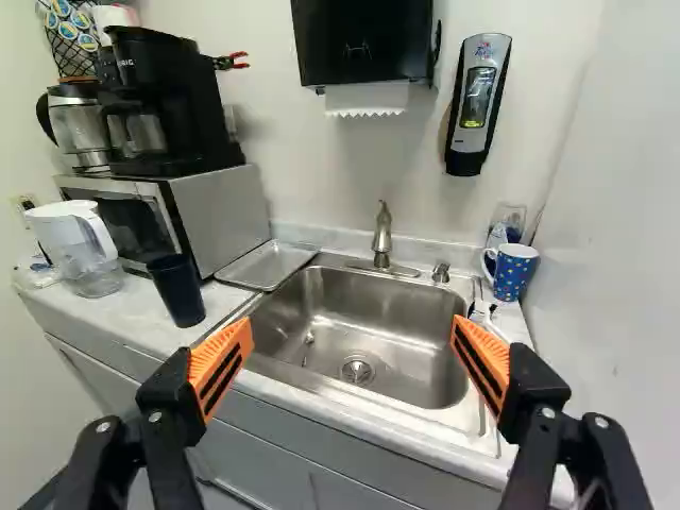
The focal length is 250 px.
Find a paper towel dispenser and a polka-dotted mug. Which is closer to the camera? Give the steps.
Paper towel dispenser: pixel (351, 41), depth ~ 49.9 cm
Polka-dotted mug: pixel (515, 259), depth ~ 61.0 cm
Comparison: 49.9 < 61.0
Closer: paper towel dispenser
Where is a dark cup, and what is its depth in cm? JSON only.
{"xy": [173, 271], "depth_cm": 53.3}
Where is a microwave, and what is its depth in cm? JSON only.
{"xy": [208, 217], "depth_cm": 72.6}
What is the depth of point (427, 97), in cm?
67.4
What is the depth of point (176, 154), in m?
0.715
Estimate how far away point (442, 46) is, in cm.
60.2
